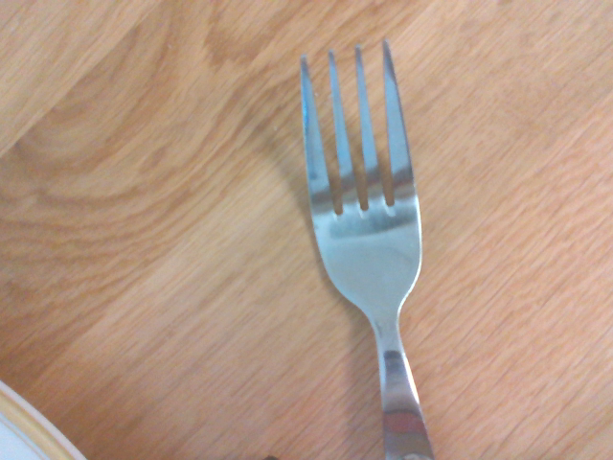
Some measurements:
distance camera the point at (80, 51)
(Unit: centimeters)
15.9
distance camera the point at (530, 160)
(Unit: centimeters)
15.0
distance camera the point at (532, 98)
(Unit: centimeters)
15.1
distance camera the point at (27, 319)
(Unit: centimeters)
15.4
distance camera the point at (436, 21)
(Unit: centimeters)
15.5
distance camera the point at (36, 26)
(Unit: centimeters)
16.0
